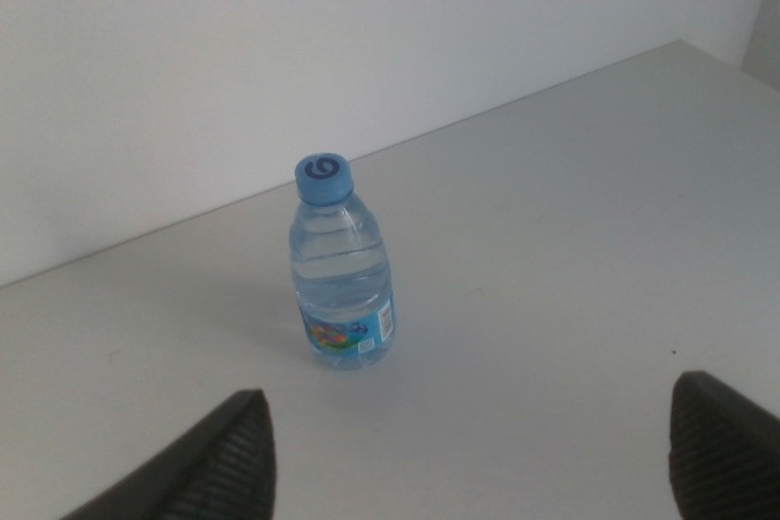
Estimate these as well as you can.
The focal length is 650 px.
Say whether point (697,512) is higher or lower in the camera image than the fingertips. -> Point (697,512) is lower in the camera image.
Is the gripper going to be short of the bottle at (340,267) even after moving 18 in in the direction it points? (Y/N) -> N
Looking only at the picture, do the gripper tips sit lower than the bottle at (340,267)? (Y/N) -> Y.
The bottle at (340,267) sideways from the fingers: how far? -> Looks like 3.0 in to the left.
